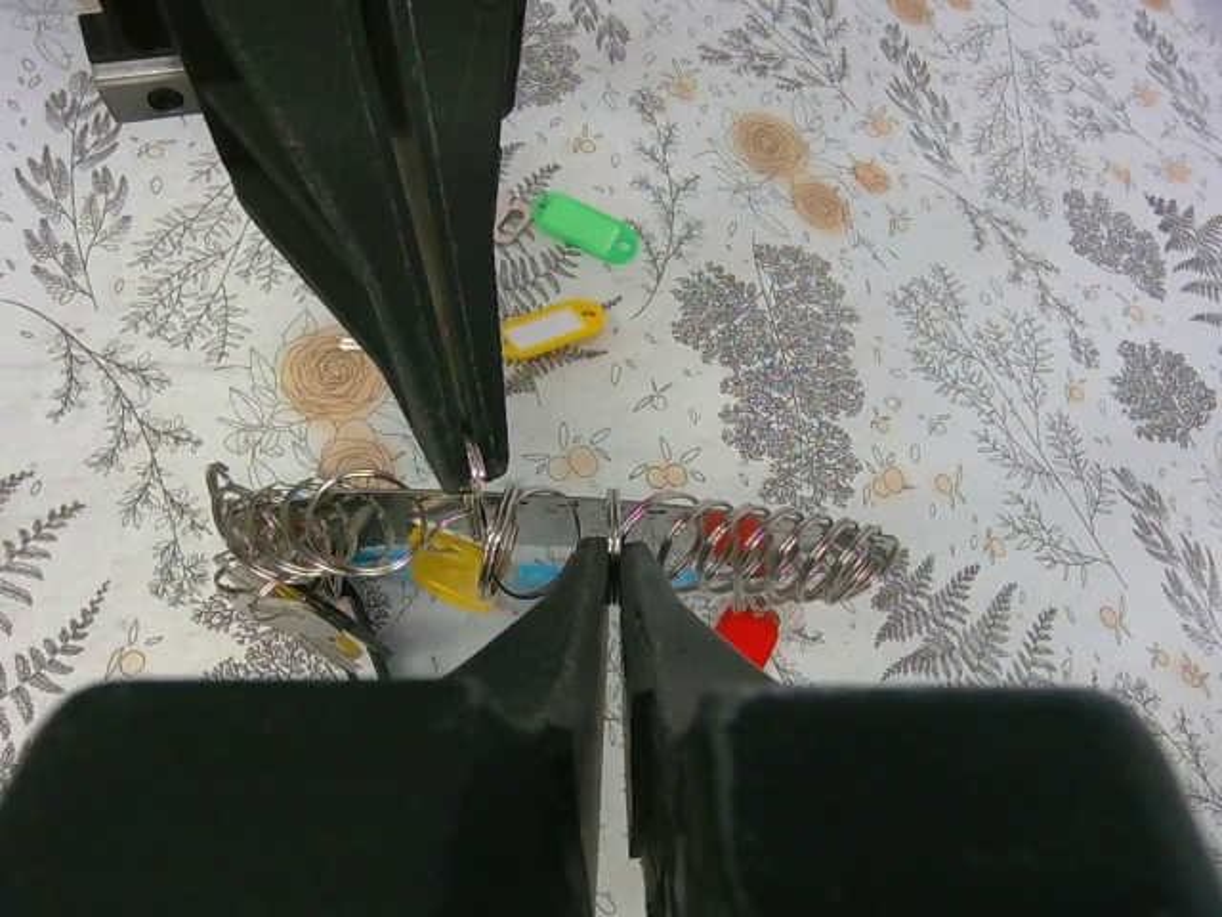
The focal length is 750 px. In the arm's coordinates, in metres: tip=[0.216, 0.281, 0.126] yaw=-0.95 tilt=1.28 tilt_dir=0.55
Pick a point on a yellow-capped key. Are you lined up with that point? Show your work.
Yellow-capped key: pixel (566, 323)
Spot straight below the gripper: (545, 654)
Gap right in the picture ≈ 0.003 m
Gap up in the picture ≈ 0.128 m
Picture right, in the arm's axes = (cos(yaw), sin(yaw)) = (cos(-0.95), sin(-0.95)) = (0.582, -0.813)
Picture up, in the arm's axes = (-sin(yaw), cos(yaw)) = (0.813, 0.582)
Move = gap right · picture right + gap up · picture up = 0.003 · (0.582, -0.813) + 0.128 · (0.813, 0.582) = (0.106, 0.072) m
New position = tip + move = (0.216, 0.281) + (0.106, 0.072) = (0.322, 0.353) m
Length of the move = √(0.106² + 0.072²) = 0.128 m
Lined up (within 0.02 m)? 0.128 ≥ 0.02, so no
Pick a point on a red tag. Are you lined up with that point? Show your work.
Red tag: pixel (753, 631)
Spot straight below the gripper: (545, 654)
Gap right in the picture ≈ 0.074 m
Gap up in the picture ≈ 0.009 m
Picture right, in the arm's axes = (cos(yaw), sin(yaw)) = (cos(-0.95), sin(-0.95)) = (0.582, -0.813)
Picture up, in the arm's axes = (-sin(yaw), cos(yaw)) = (0.813, 0.582)
Move = gap right · picture right + gap up · picture up = 0.074 · (0.582, -0.813) + 0.009 · (0.813, 0.582) = (0.050, -0.055) m
New position = tip + move = (0.216, 0.281) + (0.050, -0.055) = (0.266, 0.226) m
Length of the move = √(0.050² + (-0.055)²) = 0.074 m
Lined up (within 0.02 m)? 0.074 ≥ 0.02, so no
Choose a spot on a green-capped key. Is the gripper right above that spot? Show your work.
Green-capped key: pixel (604, 237)
Spot straight below the gripper: (545, 654)
Gap right in the picture ≈ 0.018 m
Gap up in the picture ≈ 0.174 m
Picture right, in the arm's axes = (cos(yaw), sin(yaw)) = (cos(-0.95), sin(-0.95)) = (0.582, -0.813)
Picture up, in the arm's axes = (-sin(yaw), cos(yaw)) = (0.813, 0.582)
Move = gap right · picture right + gap up · picture up = 0.018 · (0.582, -0.813) + 0.174 · (0.813, 0.582) = (0.152, 0.087) m
New position = tip + move = (0.216, 0.281) + (0.152, 0.087) = (0.368, 0.368) m
Length of the move = √(0.152² + 0.087²) = 0.175 m
Lined up (within 0.02 m)? 0.175 ≥ 0.02, so no
